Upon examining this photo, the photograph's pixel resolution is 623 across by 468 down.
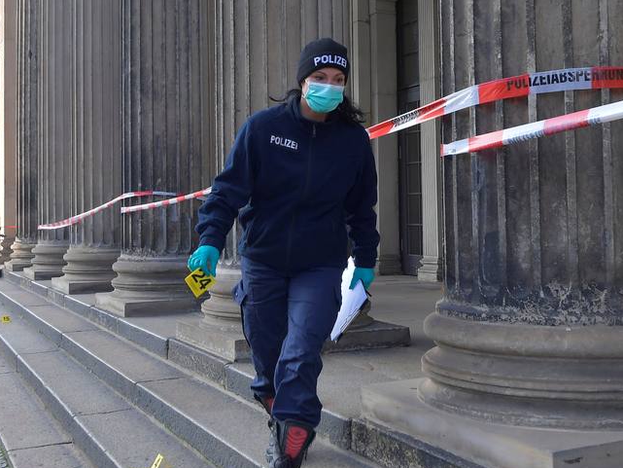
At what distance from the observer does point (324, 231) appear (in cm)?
334

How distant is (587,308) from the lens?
3.05 metres

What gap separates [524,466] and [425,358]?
792 mm

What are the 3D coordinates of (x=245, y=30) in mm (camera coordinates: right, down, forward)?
(-449, -1381, 5879)

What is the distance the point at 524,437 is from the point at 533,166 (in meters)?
0.93

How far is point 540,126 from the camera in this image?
9.94 ft

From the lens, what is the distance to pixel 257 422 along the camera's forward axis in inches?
168

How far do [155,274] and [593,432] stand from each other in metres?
5.59

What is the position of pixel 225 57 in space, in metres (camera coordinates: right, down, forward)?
(-0.59, -1.22, 6.02)

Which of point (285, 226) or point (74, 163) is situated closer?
point (285, 226)

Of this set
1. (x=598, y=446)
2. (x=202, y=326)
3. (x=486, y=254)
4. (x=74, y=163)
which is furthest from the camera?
(x=74, y=163)

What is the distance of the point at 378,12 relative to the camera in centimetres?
1434

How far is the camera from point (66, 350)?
7.37 m

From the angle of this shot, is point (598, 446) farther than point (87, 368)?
No

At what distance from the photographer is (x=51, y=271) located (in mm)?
12630

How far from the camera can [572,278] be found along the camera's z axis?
306 cm

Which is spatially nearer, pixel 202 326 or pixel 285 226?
pixel 285 226

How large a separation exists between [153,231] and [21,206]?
8.43 metres

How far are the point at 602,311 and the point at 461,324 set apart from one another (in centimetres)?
50

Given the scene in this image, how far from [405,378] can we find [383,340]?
1113mm

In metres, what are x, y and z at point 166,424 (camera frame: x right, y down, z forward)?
(-0.78, 1.02, 4.76)

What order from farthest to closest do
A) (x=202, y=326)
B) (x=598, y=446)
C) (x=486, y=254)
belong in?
1. (x=202, y=326)
2. (x=486, y=254)
3. (x=598, y=446)

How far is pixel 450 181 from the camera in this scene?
11.2 ft
